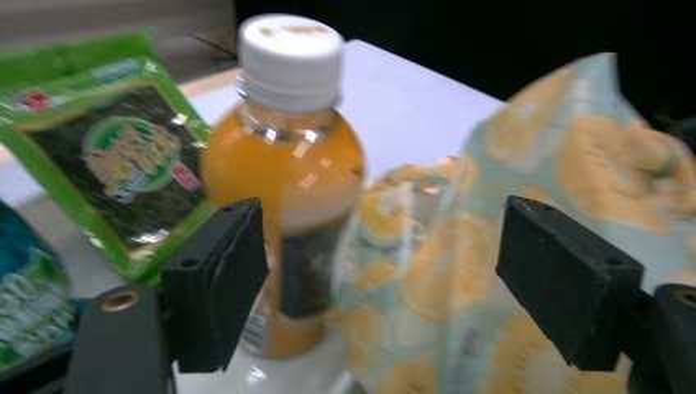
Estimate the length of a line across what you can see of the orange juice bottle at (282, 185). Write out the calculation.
True span ≈ 5.8 cm
Edges: (203, 164), (354, 205)
Apparent span = sqrt((354 - 203)^2 + (205 - 164)^2) = 156 px
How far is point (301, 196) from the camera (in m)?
0.120
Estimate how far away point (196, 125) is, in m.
0.262
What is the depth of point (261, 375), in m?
0.190
